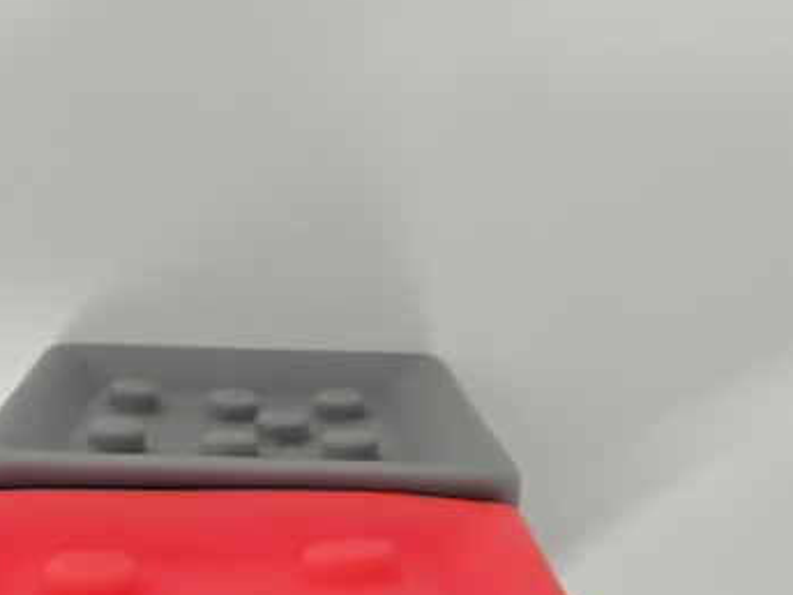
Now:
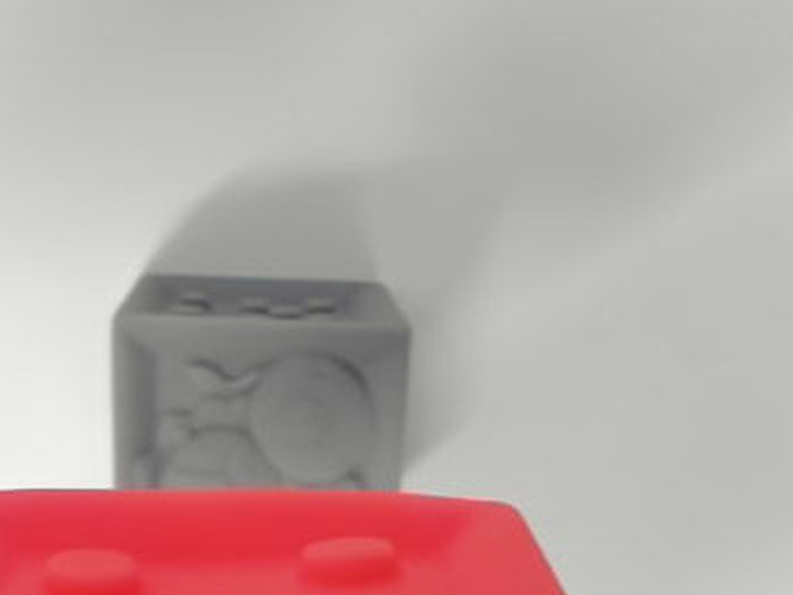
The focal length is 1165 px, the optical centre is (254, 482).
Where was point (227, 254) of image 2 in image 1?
[188, 314]
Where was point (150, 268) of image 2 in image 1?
[66, 336]
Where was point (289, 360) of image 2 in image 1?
hidden
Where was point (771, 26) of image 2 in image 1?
out of view
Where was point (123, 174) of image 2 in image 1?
[17, 185]
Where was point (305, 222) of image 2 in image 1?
[314, 262]
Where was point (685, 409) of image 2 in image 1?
out of view
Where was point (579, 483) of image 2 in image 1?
out of view
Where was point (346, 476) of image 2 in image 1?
out of view
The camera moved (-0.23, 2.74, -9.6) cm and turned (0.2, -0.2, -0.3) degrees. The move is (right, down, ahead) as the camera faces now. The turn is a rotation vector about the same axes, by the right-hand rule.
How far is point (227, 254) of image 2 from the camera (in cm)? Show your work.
In image 1: (188, 314)
Lens distortion: small
Without the rotation = (188, 314) rotated by (-0.2, 0.2, 0.3) degrees = (193, 318)
Disparity in y = 318 - 254 = 64 px
Pixels from centre = 318 - 482 = -164 px
Depth = (focal length · move down - pixels from centre · move ahead) / disparity = (1165 · 2.74 - (-164) · (-9.6)) / 64 = (3192.1 - 1574.4) / 64 = 1617.7 / 64 = 25.3 cm
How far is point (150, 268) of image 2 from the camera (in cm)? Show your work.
In image 1: (66, 336)
Lens distortion: small
Without the rotation = (66, 336) rotated by (-0.2, 0.2, 0.3) degrees = (71, 339)
Disparity in x = 71 - 150 = -79 px
Pixels from centre = 71 - 254 = -183 px
Depth = (focal length · move right - pixels from centre · move ahead) / disparity = (1165 · (-0.23) - (-183) · (-9.6)) / (-79) = (-267.95 - 1756.8) / (-79) = -2024.75 / (-79) = 25.6 cm
